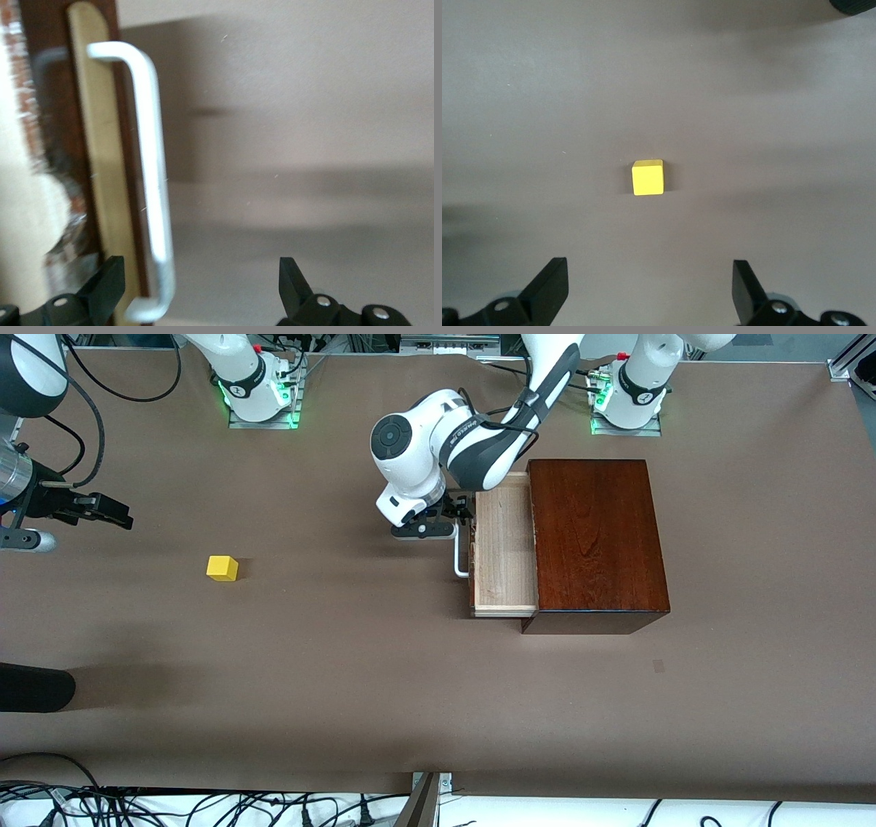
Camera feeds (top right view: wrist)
Is the fingertip distance to the yellow block located at <647, 177> shorter than 23 centimetres?
No.
